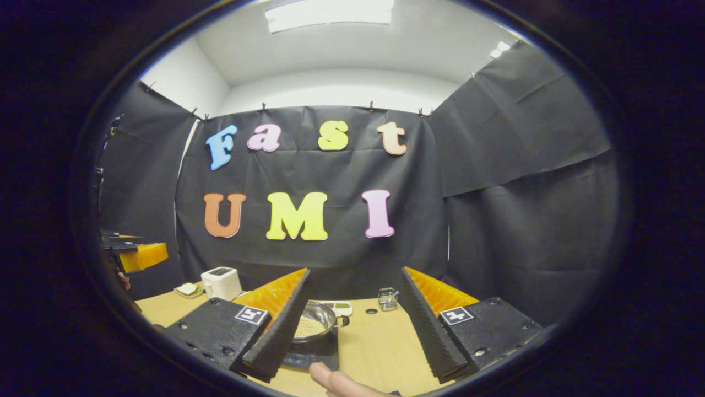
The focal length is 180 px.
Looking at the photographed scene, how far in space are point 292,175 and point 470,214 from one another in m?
1.064

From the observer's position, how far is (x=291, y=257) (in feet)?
3.097

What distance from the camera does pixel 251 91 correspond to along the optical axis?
137.9 cm

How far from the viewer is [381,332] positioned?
47.5 cm

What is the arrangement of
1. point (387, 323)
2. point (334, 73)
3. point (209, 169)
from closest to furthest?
1. point (387, 323)
2. point (209, 169)
3. point (334, 73)

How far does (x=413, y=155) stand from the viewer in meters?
1.096

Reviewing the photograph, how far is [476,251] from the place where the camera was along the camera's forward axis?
2.380 ft

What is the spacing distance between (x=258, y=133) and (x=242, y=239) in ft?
2.697

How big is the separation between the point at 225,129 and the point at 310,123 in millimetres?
690

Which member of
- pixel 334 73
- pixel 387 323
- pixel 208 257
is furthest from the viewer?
pixel 334 73

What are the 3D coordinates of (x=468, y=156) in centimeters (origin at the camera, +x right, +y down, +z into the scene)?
(63.4, -29.1, 80.6)

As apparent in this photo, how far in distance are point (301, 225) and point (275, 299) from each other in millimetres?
940

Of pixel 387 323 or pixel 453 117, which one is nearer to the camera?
pixel 387 323

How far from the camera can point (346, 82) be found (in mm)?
1530

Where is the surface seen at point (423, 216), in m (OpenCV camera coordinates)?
(0.425, 0.100, 1.023)

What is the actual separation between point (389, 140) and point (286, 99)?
102.0 centimetres

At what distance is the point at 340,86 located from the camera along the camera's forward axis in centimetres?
149.3

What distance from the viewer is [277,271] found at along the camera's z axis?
2.988 ft

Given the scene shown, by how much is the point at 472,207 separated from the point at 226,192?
1.447 m

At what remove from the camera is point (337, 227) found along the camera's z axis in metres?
1.005

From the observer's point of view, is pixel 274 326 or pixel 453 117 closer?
pixel 274 326

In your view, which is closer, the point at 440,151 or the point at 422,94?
the point at 440,151

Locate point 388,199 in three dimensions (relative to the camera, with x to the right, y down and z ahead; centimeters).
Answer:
(20.0, -1.8, 104.0)
